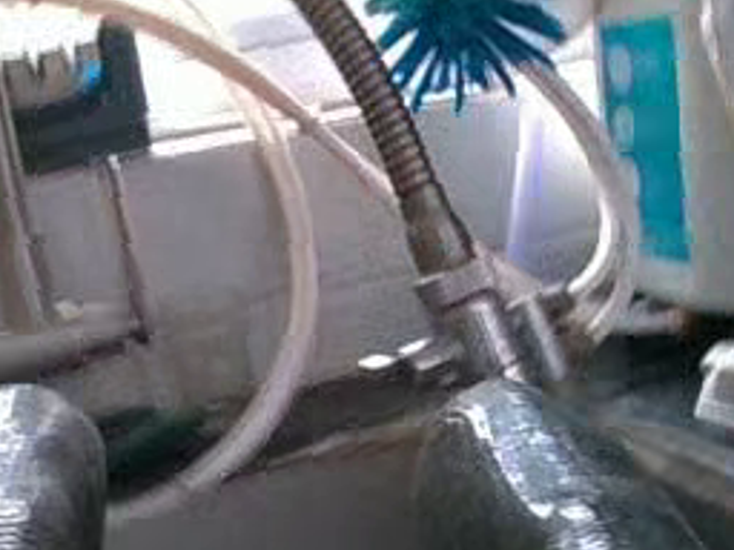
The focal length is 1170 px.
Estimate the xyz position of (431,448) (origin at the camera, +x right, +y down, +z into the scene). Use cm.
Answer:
(0.6, 1.6, 10.7)

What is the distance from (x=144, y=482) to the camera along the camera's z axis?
44.8 cm

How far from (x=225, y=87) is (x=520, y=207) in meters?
0.144

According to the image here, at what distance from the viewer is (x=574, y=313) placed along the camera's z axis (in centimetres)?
36.9

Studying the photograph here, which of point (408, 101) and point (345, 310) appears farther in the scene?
point (345, 310)

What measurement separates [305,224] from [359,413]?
0.088m

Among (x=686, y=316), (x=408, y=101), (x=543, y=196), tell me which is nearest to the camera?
(x=408, y=101)

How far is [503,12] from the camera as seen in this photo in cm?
35.9

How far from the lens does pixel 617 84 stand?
506 millimetres

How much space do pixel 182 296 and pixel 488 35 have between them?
0.633 ft

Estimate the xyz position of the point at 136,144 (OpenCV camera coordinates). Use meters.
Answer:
(-0.102, -0.057, 0.497)

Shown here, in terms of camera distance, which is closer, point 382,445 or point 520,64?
point 520,64

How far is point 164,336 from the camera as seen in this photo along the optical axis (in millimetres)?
485

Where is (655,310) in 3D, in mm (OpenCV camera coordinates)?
(117, 16, 497)

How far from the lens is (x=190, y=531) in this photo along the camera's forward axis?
0.463 m

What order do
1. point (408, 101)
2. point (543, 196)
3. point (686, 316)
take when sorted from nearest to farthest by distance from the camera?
point (408, 101) → point (686, 316) → point (543, 196)

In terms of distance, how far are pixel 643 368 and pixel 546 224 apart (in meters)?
0.091

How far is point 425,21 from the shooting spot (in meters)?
0.358

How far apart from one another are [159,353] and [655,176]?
21.6 cm

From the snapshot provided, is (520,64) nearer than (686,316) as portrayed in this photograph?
Yes

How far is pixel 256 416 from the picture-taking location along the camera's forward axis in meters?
0.477

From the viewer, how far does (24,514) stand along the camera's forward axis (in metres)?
0.073

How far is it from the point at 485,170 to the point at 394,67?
0.607ft
